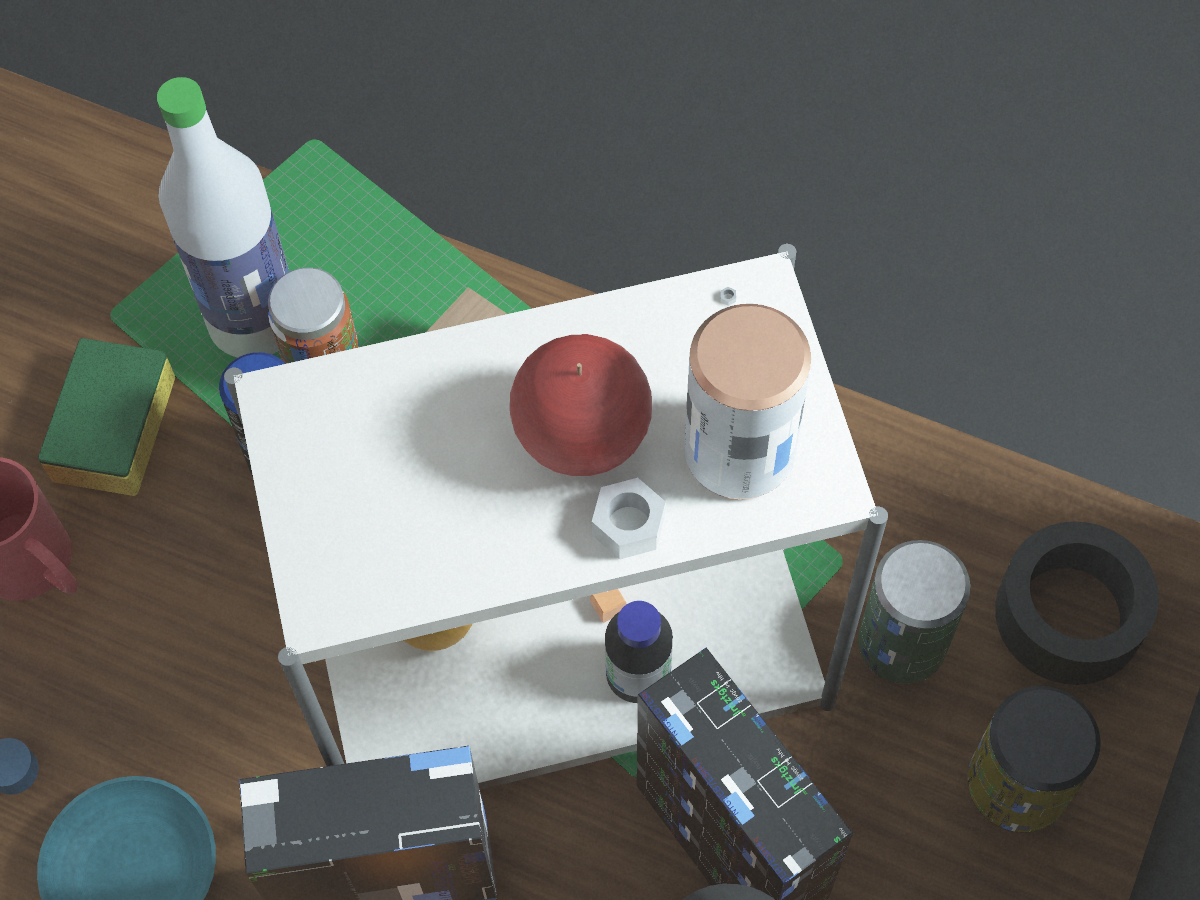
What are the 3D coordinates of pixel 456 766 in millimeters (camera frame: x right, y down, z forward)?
(-90, 198, 1254)

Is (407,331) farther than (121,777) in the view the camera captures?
Yes

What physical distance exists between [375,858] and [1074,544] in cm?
57.6

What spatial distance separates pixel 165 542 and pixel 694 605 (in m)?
0.410

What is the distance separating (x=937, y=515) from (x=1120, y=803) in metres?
0.255

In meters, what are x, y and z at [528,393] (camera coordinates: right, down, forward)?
(-0.041, -0.032, 1.138)

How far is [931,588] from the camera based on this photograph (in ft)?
4.543

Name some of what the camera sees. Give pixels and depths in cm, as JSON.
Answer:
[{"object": "jar", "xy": [310, 315], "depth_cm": 148.6}, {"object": "mug", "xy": [35, 543], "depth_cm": 144.9}]

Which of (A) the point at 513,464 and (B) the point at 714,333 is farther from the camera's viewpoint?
(A) the point at 513,464

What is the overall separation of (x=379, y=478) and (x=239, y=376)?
0.113 meters

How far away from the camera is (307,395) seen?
1214 mm

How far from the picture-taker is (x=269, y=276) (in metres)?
1.525

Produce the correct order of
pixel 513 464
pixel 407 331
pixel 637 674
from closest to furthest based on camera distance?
pixel 513 464 < pixel 637 674 < pixel 407 331

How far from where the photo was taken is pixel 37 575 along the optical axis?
1497mm

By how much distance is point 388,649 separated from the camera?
1.482 metres

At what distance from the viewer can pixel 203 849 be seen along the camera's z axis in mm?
1417

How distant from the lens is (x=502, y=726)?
4.771 ft

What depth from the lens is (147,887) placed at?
1419mm
